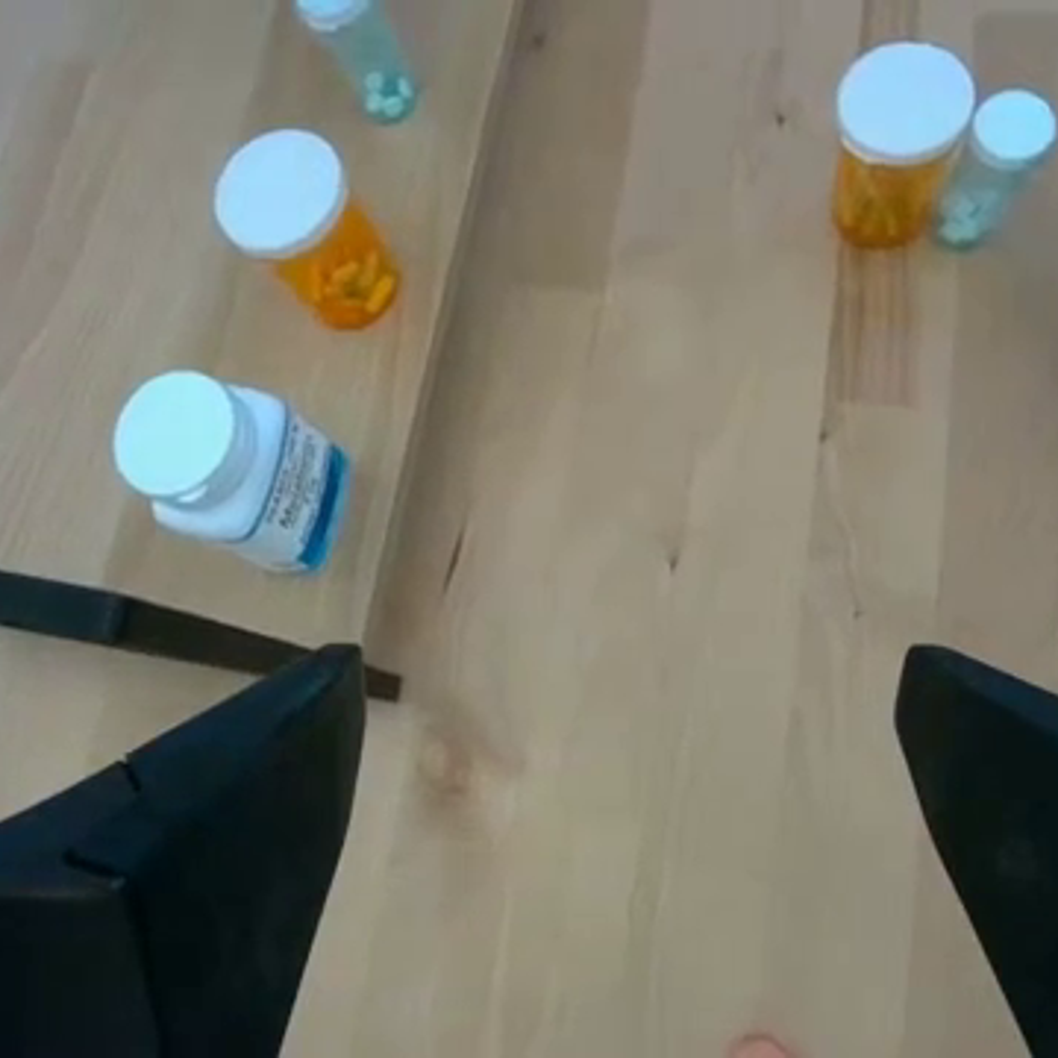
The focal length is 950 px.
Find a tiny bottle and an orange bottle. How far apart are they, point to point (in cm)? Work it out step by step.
Tiny bottle: at (242, 471), depth ~ 28.7 cm
Orange bottle: at (286, 210), depth ~ 31.1 cm
Gap in the image plane ~ 8.8 cm
Depth gap = 31.1 - 28.7 = 2.4 cm
Total distance = sqrt(gap in the image plane**2 + depth gap**2) = sqrt(8.8**2 + 2.4**2) = 9.1 cm
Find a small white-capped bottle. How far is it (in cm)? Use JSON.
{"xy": [377, 74], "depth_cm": 37.3}
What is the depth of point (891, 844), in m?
0.330
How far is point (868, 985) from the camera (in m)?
0.320
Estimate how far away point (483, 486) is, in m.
0.393
